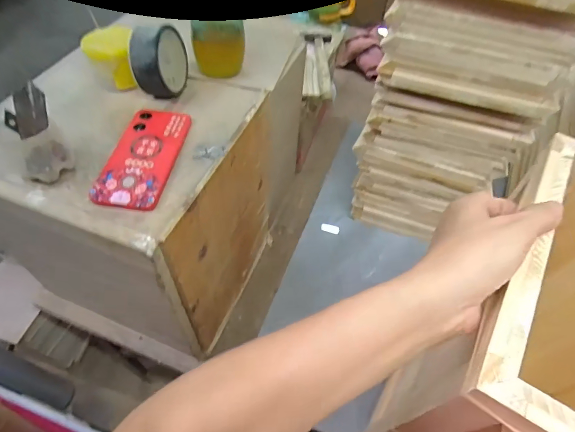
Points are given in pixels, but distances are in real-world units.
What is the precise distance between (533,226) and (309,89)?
0.60 meters

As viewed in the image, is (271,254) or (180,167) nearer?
(180,167)

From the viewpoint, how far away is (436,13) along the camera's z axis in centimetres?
49.4

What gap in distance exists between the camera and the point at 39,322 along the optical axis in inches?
33.44

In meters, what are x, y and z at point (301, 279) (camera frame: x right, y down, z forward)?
(0.028, 0.130, 0.765)

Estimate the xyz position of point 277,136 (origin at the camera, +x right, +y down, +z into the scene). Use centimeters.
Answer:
(-1.8, -14.2, 66.2)

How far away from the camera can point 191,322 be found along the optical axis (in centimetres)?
54.9

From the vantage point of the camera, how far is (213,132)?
19.79 inches

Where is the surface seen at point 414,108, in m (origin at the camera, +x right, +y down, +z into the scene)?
(0.206, -0.175, 0.611)

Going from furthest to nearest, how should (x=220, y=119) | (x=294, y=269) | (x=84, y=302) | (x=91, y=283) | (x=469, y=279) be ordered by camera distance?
(x=294, y=269) → (x=84, y=302) → (x=91, y=283) → (x=220, y=119) → (x=469, y=279)

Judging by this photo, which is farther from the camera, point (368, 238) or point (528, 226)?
point (368, 238)

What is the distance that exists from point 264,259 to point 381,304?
57.2 centimetres

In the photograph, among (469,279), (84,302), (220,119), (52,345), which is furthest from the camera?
(52,345)

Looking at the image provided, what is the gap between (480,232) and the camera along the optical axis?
251 millimetres

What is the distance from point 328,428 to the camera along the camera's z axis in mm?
602

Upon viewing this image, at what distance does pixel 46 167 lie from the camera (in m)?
0.43

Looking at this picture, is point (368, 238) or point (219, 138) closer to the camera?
point (219, 138)

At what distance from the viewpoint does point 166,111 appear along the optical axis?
0.51 meters

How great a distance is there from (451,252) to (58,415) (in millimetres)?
1010

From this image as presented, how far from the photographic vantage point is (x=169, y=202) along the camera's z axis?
42.5 cm

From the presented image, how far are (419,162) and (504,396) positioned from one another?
0.53m

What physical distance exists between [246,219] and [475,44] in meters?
0.42

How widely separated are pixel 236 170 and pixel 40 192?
23.7 centimetres
